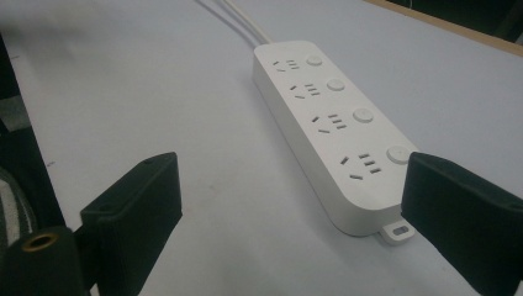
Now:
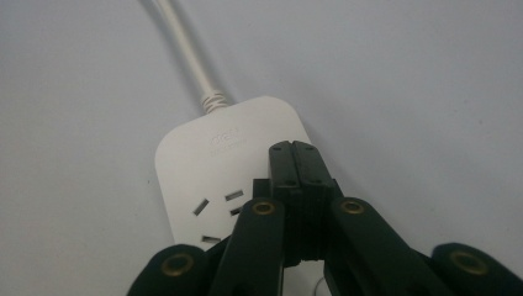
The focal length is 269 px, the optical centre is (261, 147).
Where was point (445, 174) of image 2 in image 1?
[384, 85]
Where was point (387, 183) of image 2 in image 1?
[356, 86]
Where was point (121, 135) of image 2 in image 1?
[220, 65]
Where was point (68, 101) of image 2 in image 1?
[190, 53]
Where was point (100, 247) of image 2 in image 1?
[210, 97]
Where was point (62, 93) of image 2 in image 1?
[187, 51]
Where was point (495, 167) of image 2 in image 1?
[407, 84]
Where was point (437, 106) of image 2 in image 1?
[378, 66]
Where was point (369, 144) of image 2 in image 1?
[346, 75]
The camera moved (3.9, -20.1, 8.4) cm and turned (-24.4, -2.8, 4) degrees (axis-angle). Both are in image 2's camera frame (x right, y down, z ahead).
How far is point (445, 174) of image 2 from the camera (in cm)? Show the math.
Match in image 1: (384, 85)
Lens distortion: small
Corrected for the turn = (384, 85) rotated by (24.4, 2.8, -4) degrees = (422, -75)
Parallax in y = -75 - 174 = -249 px
Pixels from centre = -75 - 147 = -222 px
Depth = (focal length * move down - pixels from centre * move ahead) / parallax = (269 * (-20.1) - (-222) * 8.4) / (-249) = (-5406.9 - (-1864.8)) / (-249) = -3542.1 / (-249) = 14.2 cm
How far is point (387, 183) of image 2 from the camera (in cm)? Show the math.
Match in image 1: (356, 86)
Lens distortion: small
Corrected for the turn = (356, 86) rotated by (24.4, 2.8, -4) degrees = (385, -70)
Parallax in y = -70 - 183 = -253 px
Pixels from centre = -70 - 147 = -217 px
Depth = (focal length * move down - pixels from centre * move ahead) / parallax = (269 * (-20.1) - (-217) * 8.4) / (-253) = (-5406.9 - (-1822.8)) / (-253) = -3584.1 / (-253) = 14.2 cm
